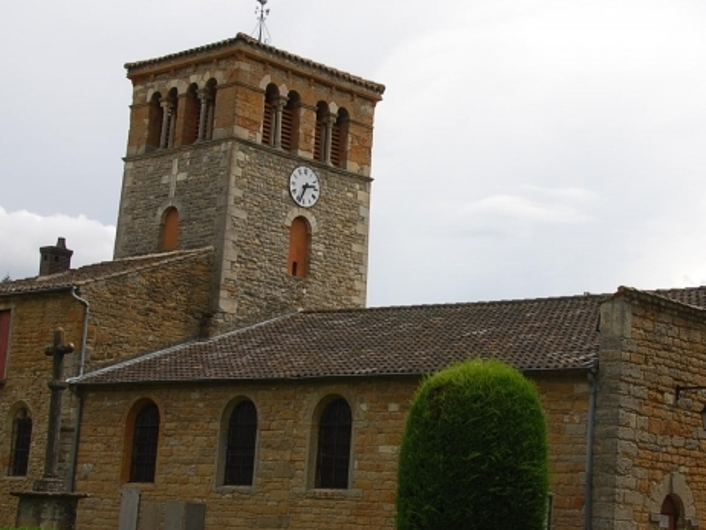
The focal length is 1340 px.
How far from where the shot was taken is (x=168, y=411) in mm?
27768

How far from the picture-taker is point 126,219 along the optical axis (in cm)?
3600

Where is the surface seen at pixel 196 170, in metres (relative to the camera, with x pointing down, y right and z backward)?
(-2.41, -3.99, -34.31)

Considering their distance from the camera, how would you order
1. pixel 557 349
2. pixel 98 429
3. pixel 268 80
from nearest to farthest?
1. pixel 557 349
2. pixel 98 429
3. pixel 268 80

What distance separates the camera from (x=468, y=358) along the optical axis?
2367 cm

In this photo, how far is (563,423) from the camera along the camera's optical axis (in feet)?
70.8

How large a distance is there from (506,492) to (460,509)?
71cm

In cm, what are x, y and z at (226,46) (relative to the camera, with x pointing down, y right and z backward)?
(-557, -321, -3431)

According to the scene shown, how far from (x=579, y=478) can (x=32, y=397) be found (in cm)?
1417

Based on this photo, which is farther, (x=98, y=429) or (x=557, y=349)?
(x=98, y=429)

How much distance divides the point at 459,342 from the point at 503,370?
546 cm

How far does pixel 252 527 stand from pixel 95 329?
21.6 feet

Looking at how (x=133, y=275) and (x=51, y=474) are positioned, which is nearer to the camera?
(x=51, y=474)

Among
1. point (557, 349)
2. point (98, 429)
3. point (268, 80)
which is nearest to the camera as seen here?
point (557, 349)

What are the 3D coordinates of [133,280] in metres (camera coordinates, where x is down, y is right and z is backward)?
(0.35, -4.98, -30.61)

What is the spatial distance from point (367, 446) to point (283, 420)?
224cm

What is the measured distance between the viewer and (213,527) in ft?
86.6

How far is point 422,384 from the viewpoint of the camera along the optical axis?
20.5 m

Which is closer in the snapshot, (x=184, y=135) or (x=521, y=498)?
(x=521, y=498)

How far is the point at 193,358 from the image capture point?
2927cm

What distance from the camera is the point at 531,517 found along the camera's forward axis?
19264 millimetres

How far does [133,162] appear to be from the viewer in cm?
3630

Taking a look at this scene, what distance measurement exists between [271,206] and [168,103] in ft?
14.5
